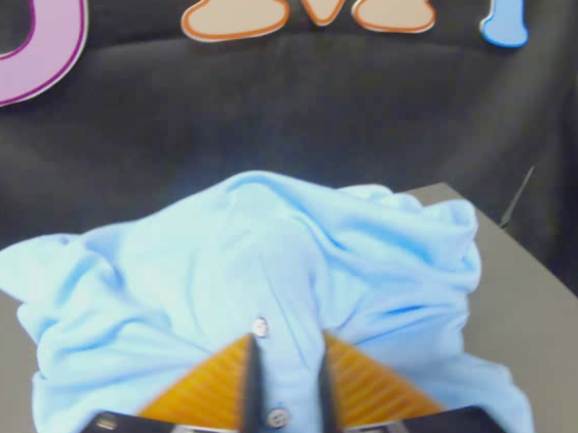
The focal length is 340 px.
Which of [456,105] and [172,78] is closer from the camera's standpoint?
[172,78]

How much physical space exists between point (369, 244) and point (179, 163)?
330mm

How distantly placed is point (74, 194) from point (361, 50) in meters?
0.446

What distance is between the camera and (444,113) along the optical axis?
50.8cm

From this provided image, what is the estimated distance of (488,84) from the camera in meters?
0.493

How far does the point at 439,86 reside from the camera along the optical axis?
0.470 metres

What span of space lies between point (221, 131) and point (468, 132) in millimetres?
454

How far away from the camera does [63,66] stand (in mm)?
283

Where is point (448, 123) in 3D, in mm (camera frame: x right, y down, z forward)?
(280, -186, 525)

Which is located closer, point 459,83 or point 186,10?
point 186,10

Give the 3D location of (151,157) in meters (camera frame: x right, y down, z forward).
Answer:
(-0.177, -0.086, 0.401)

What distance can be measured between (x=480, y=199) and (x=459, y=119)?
29.0cm

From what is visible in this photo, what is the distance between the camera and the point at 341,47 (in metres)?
0.378

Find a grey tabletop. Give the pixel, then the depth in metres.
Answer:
(550, 338), 0.197 metres

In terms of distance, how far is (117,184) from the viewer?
407 millimetres

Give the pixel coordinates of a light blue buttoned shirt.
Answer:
(253, 276)

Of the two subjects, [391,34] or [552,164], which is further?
[552,164]

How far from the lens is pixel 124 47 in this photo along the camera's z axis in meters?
0.298

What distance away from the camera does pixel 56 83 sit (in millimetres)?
293
